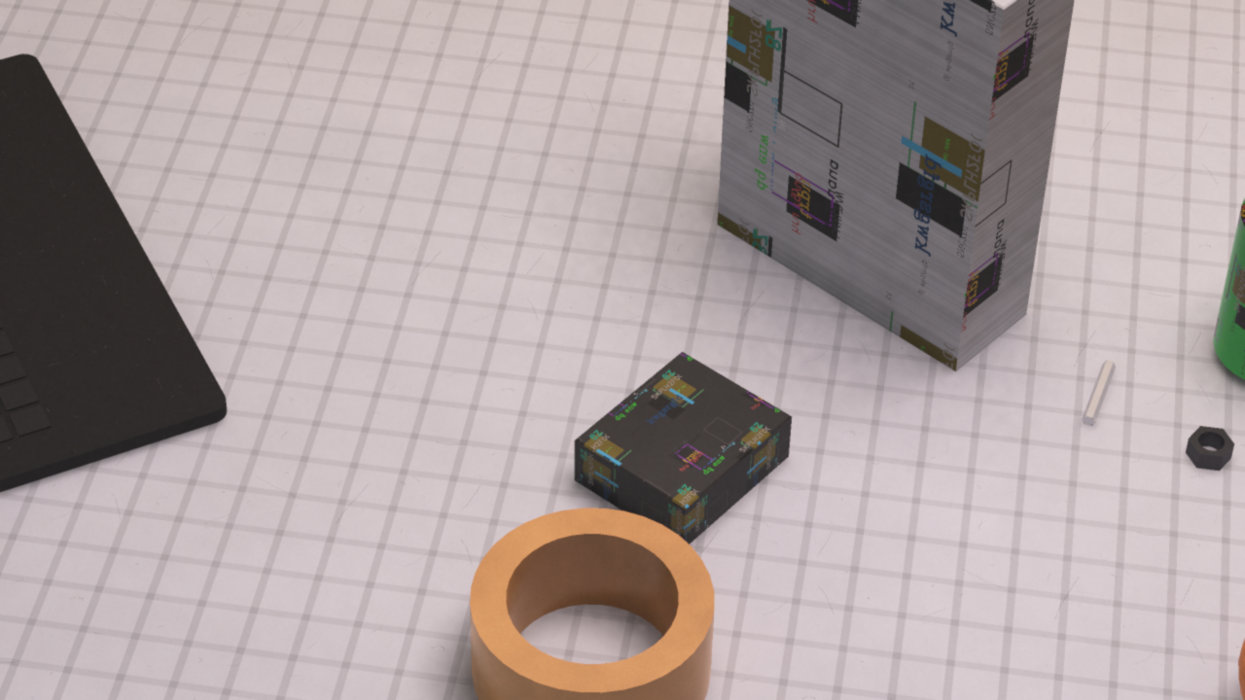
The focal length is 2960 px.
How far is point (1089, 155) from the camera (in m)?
1.597
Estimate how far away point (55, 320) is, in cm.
147.3
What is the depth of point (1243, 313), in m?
1.443
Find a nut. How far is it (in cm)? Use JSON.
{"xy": [1210, 440], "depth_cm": 143.7}
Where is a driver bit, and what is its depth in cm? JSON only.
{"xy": [1098, 393], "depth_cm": 145.7}
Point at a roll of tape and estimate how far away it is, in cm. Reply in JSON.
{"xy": [591, 575], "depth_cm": 134.6}
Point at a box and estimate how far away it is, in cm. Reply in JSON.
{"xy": [683, 447], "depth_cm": 139.3}
